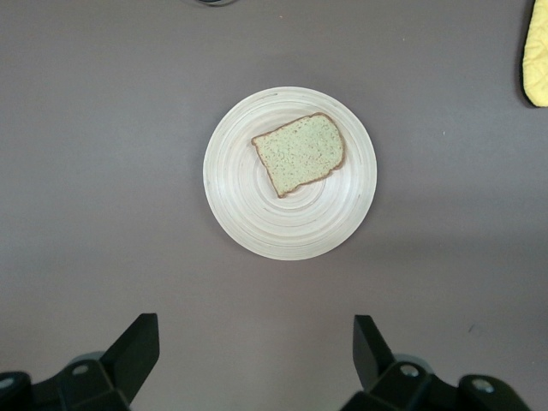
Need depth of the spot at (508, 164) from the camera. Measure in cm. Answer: 59.6
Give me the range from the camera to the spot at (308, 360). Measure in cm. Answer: 66.0
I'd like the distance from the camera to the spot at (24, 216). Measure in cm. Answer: 64.8
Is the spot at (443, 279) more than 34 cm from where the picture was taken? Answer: Yes
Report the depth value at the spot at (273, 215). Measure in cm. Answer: 61.4
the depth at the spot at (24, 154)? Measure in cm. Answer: 63.3
